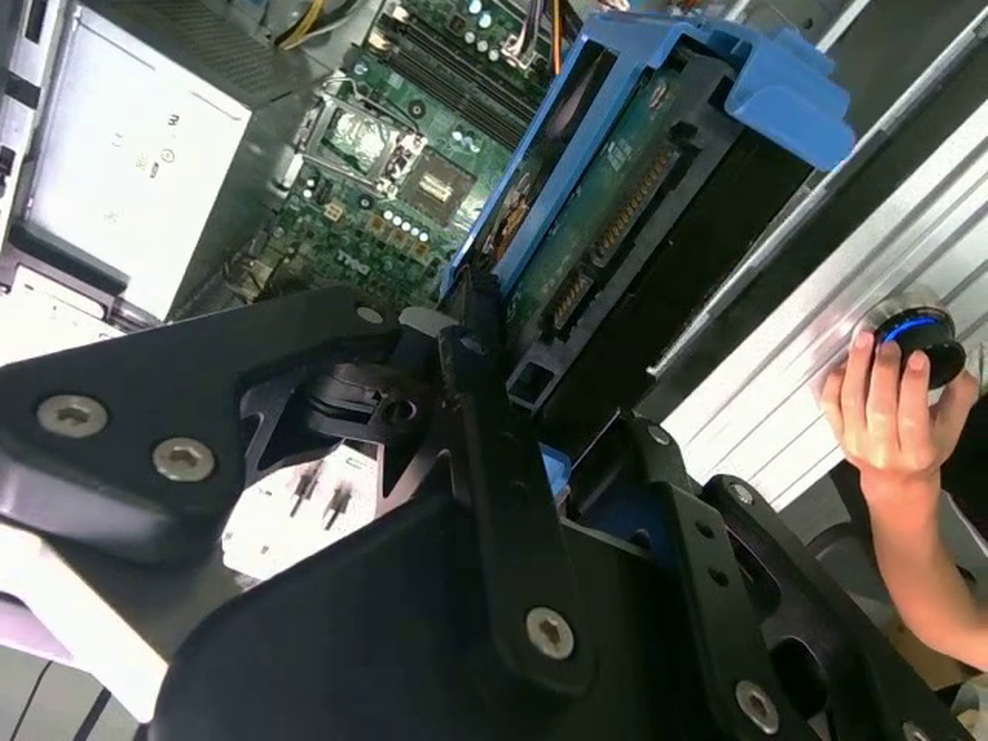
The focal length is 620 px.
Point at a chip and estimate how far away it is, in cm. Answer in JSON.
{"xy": [437, 186], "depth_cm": 42.8}
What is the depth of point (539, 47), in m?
0.358
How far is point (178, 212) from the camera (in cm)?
30.0
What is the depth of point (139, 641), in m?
0.059
